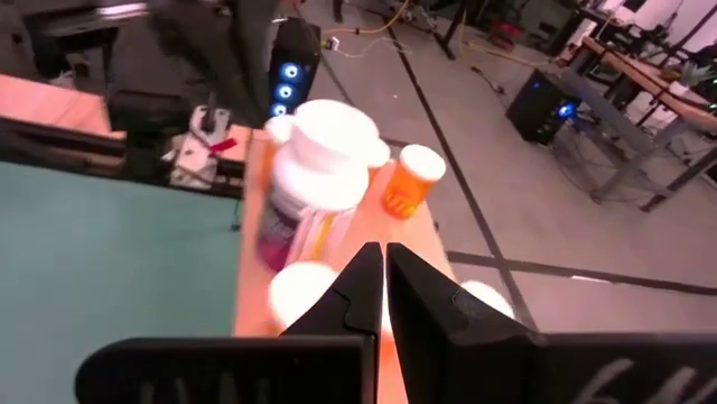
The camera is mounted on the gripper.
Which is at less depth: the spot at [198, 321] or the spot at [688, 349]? the spot at [688, 349]
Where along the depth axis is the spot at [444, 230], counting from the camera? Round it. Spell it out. two hundred five centimetres
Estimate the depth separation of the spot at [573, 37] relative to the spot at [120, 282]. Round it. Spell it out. three hundred seventy-eight centimetres
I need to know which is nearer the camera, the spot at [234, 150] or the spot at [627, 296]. the spot at [234, 150]
